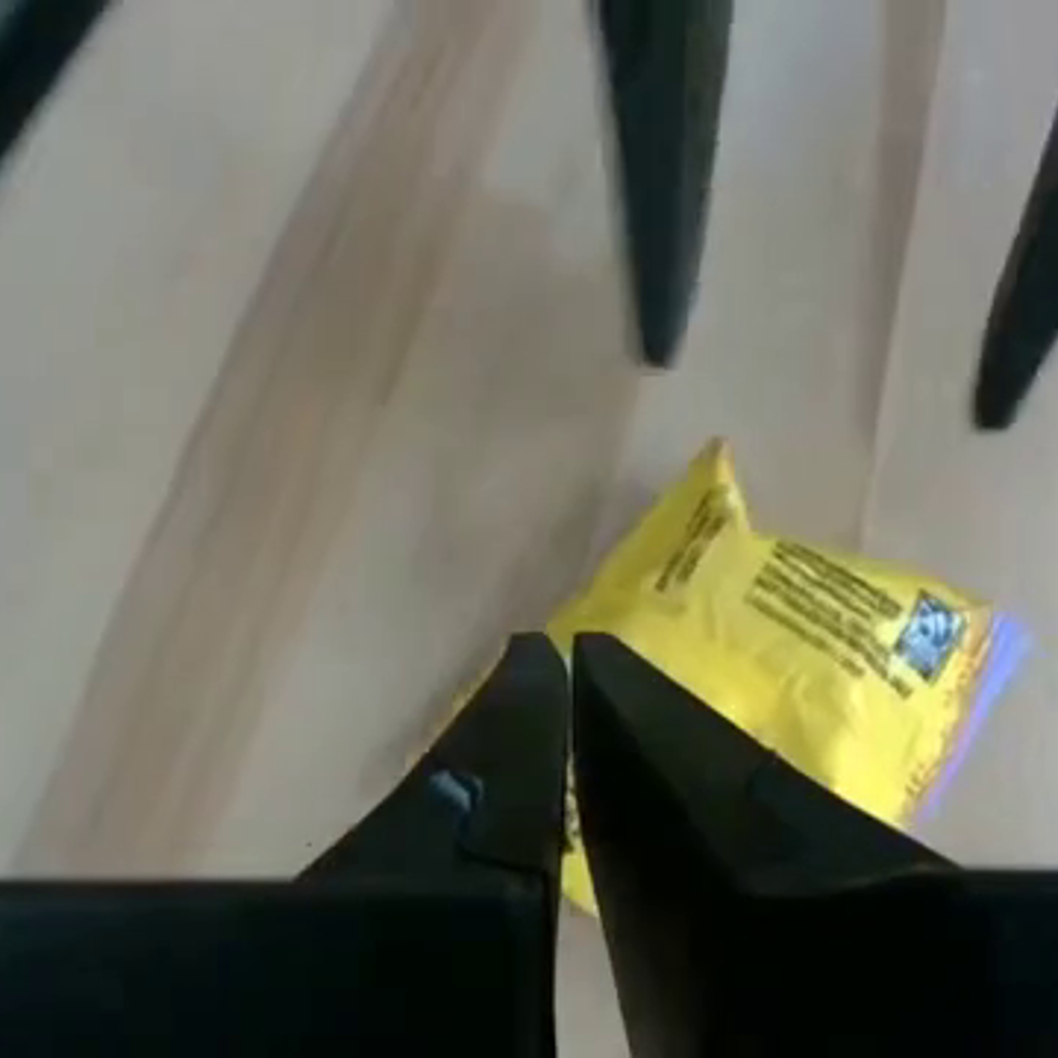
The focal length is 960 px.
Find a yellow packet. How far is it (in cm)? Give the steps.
Location: (830, 648)
Edges: (625, 538), (957, 743)
Size in the image = √((957 − 625)² + (743 − 538)²) = 390 px
Physical size ≈ 5.8 cm
Depth = focal length × physical size ÷ size in the image = 960 × 5.8 ÷ 390 = 14.3 cm
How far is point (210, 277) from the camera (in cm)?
18.1
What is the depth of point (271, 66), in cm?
20.2
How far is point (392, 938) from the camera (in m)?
0.035
